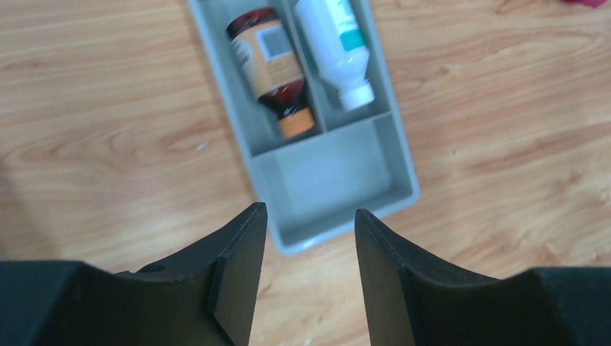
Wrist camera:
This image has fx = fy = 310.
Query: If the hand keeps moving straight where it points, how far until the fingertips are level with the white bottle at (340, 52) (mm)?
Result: 159 millimetres
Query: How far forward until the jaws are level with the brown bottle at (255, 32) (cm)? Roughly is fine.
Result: 15 centimetres
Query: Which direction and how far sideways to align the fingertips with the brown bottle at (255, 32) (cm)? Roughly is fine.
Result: 4 centimetres left
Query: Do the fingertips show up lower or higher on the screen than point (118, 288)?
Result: higher
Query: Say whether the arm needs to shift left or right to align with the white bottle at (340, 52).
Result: right
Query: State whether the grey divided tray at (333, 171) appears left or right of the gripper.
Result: right
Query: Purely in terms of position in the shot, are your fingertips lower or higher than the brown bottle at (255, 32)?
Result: lower
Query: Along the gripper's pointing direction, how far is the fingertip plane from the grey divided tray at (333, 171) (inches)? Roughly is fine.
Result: 5 inches
